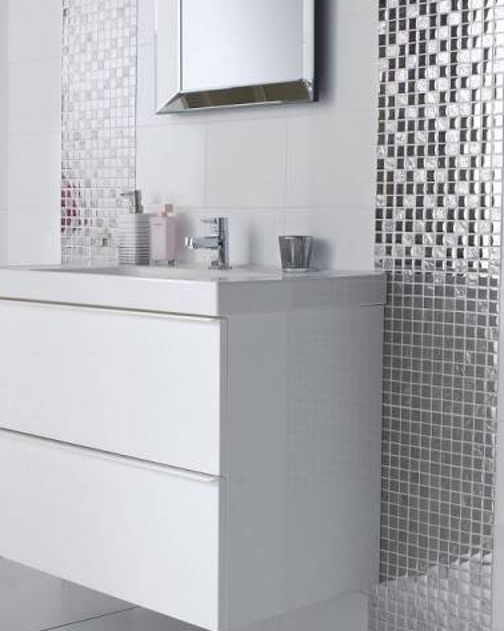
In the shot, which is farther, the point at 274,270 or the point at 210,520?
the point at 274,270

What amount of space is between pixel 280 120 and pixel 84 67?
30.6 inches

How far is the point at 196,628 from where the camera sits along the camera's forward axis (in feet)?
9.65

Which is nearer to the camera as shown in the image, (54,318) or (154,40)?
(54,318)

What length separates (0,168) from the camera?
422 cm

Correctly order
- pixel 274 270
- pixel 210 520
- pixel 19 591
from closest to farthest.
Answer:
pixel 210 520, pixel 274 270, pixel 19 591

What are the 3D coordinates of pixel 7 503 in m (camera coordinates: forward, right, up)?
(2.68, -0.57, -0.44)

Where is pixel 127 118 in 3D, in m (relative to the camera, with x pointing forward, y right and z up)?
(3.11, -0.34, 0.54)

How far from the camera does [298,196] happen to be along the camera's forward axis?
8.88 feet

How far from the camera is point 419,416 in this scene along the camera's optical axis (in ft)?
8.18

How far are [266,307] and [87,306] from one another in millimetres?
433

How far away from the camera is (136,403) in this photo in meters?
2.34

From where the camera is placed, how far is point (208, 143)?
9.57 feet

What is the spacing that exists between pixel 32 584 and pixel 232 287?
4.82 ft

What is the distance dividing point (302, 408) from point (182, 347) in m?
0.29

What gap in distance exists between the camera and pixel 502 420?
2.35 meters

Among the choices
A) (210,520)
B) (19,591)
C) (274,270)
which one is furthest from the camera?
(19,591)

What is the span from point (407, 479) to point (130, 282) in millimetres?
744

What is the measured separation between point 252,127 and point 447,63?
1.90ft

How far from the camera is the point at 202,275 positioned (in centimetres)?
261

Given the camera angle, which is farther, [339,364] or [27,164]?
[27,164]

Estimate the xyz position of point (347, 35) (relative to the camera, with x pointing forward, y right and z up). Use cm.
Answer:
(258, 22, 63)

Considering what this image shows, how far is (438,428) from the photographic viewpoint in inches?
96.9
